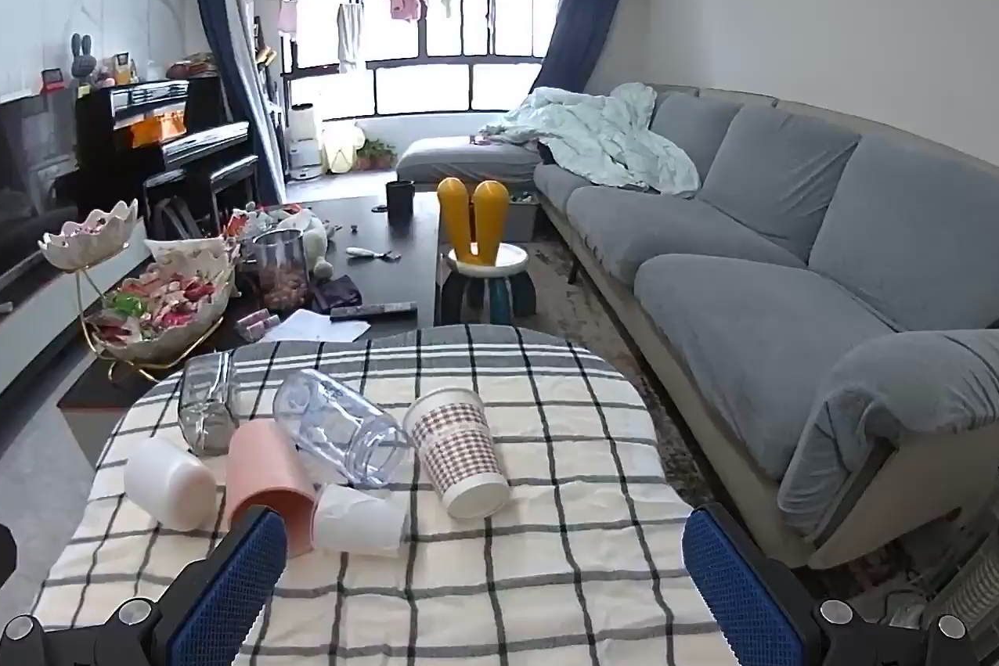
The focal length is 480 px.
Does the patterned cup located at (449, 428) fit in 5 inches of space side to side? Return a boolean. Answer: True
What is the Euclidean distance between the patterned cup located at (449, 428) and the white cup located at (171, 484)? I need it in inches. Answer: About 9.2 inches
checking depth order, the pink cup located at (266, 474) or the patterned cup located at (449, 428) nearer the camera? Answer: The pink cup
